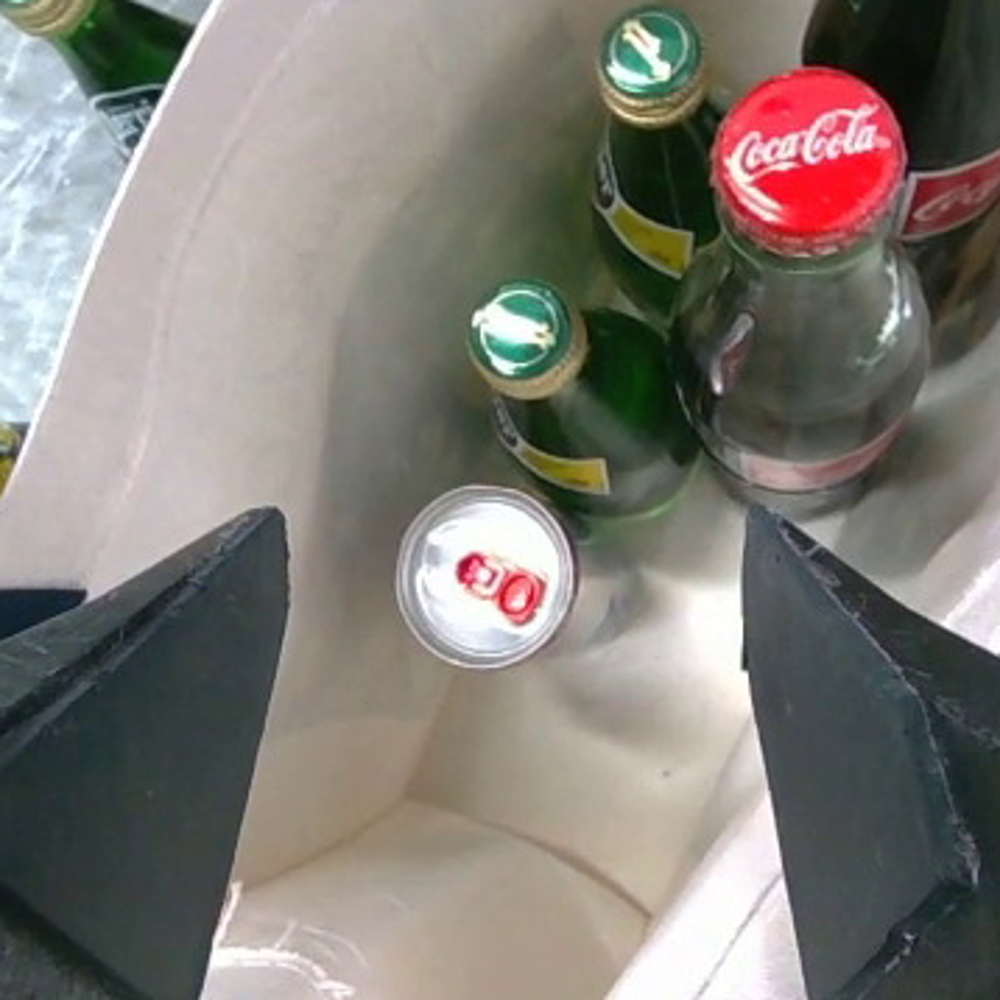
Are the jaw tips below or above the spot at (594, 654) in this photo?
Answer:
Above.
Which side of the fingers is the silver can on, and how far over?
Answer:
Left 9 millimeters.
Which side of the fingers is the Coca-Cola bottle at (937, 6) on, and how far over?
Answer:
Right 85 millimeters.
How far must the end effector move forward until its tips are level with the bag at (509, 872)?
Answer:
About 27 millimeters.
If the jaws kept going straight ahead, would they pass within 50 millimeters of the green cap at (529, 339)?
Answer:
No.
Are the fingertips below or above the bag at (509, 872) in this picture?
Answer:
Above.
